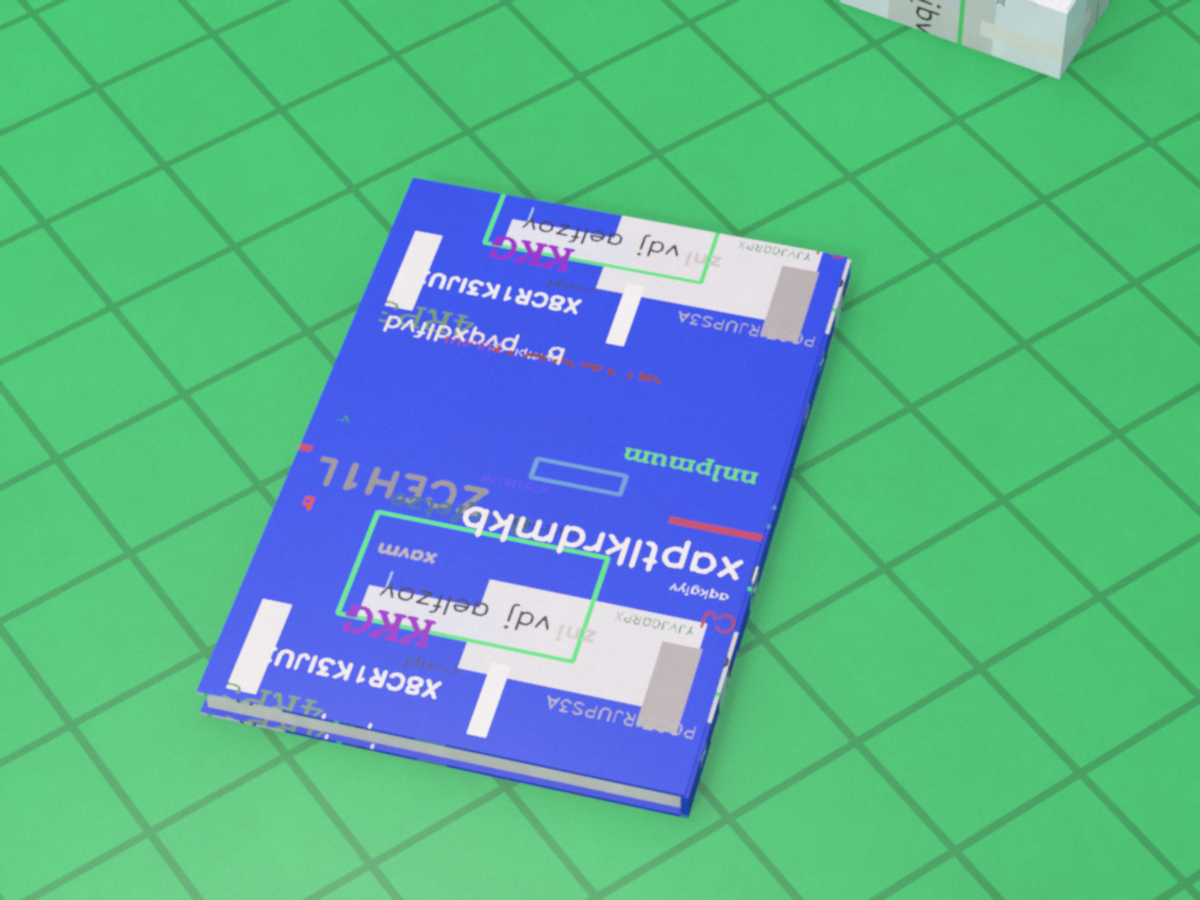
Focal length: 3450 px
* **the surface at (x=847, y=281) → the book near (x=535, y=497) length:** 0.119 m
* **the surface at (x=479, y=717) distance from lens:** 0.867 m
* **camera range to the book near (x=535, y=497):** 0.912 m
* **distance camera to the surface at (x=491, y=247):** 0.971 m
